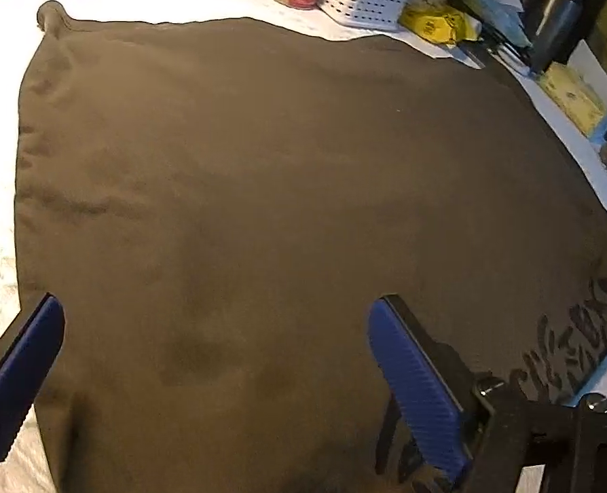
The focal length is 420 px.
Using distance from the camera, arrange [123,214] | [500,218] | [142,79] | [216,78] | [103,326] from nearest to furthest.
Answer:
[103,326] < [123,214] < [142,79] < [216,78] < [500,218]

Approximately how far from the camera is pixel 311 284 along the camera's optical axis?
0.184 meters

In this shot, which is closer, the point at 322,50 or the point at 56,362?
the point at 56,362

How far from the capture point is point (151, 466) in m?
0.114

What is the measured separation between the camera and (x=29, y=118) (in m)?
0.169

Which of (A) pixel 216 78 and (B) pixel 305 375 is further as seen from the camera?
(A) pixel 216 78

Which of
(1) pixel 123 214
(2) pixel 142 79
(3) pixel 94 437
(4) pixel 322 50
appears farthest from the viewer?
(4) pixel 322 50

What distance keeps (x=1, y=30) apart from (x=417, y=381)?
309 mm

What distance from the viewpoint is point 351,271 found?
198 millimetres

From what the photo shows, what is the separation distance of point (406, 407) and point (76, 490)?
0.100 meters

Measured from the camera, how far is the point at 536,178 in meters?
0.340

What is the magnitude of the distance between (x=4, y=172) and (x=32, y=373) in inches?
4.66

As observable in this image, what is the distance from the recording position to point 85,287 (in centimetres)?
13.9

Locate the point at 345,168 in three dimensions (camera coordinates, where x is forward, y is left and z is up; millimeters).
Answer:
(248, -26, 46)

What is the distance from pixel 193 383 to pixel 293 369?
0.122 ft

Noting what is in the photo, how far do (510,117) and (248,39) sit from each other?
27.7 cm

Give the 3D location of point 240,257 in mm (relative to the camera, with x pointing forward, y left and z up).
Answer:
(179, 27, -5)

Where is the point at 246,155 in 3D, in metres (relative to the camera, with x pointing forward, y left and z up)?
(0.219, 0.031, 0.049)

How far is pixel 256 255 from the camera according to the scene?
0.184 metres

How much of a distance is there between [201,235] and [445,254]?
0.464 ft

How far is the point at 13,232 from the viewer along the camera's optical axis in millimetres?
140

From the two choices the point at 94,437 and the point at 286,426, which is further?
the point at 286,426

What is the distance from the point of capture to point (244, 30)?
292 millimetres
